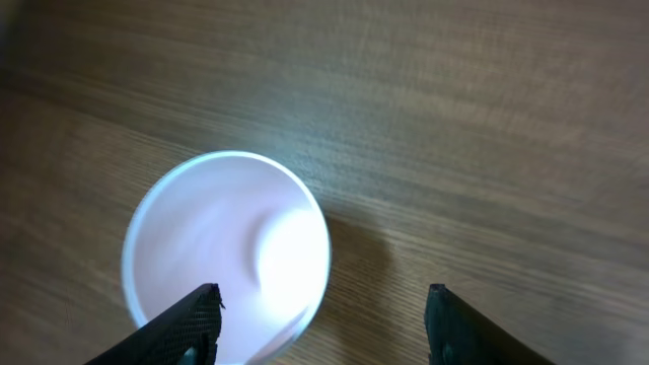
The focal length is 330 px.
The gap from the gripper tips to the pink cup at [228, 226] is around 9.9 cm.
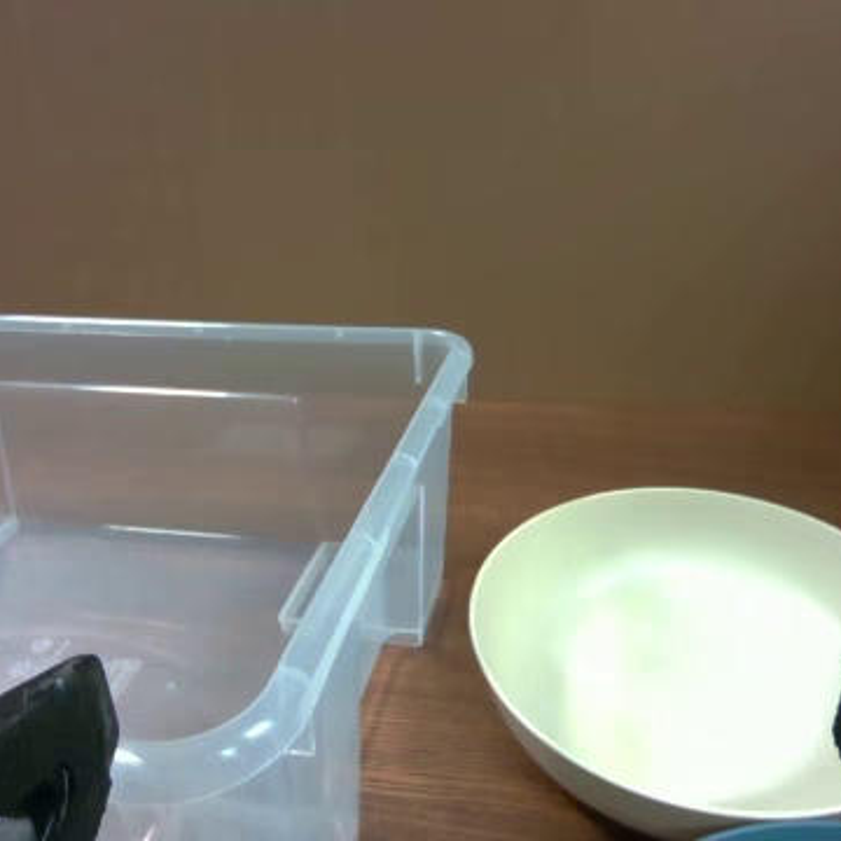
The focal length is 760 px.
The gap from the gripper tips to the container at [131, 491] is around 41.9 cm.
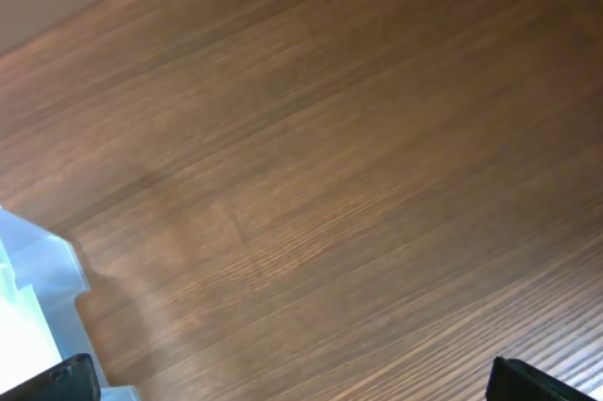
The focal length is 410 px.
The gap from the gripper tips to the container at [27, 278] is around 29.3 cm.
